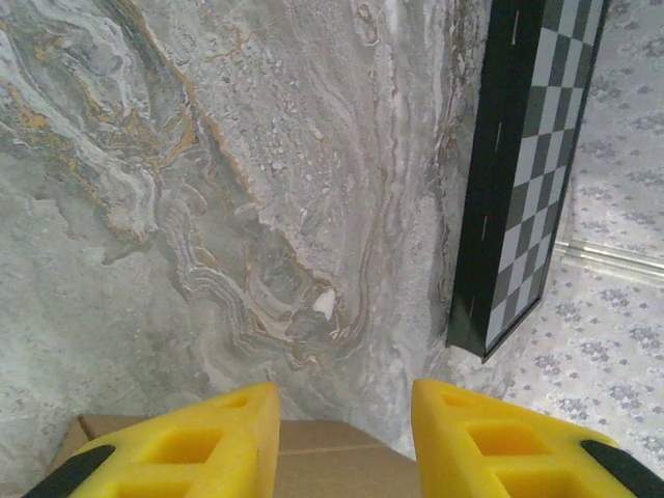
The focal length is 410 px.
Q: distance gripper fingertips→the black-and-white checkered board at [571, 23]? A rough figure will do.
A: 0.39 metres
